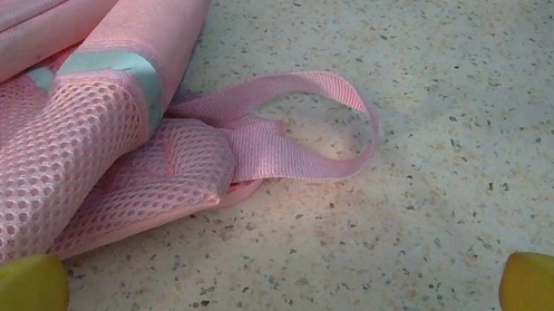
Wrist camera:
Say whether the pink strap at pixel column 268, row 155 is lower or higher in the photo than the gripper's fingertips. Higher.
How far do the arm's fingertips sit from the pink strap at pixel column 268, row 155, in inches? 3.7 in.
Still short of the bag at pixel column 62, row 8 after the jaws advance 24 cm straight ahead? No.
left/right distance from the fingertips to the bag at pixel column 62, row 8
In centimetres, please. 8.6 cm left.
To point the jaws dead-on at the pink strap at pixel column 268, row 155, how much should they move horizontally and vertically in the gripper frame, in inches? 0.2 in left, 1.0 in down.
